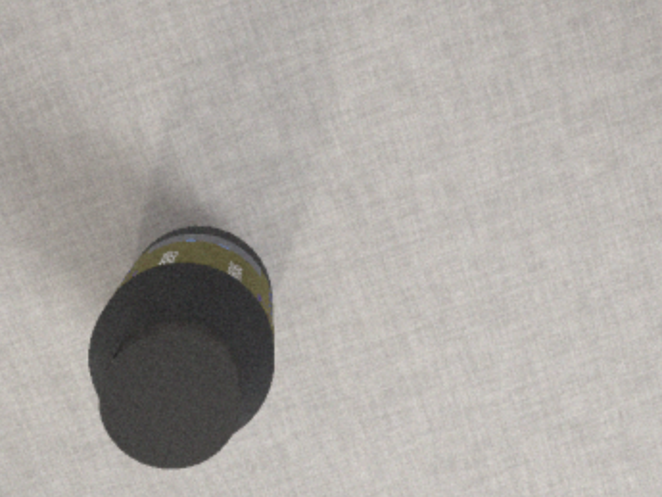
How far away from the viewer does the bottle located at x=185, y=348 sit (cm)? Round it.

19 centimeters.

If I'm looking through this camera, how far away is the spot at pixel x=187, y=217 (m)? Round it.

0.28 meters.

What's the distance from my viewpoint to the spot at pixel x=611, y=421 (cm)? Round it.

30 centimeters.

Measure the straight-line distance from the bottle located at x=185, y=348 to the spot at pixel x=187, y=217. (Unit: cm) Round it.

10 centimeters.

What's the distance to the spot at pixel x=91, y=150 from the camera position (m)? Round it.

0.27 meters.

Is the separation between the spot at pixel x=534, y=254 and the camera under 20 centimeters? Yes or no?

No.

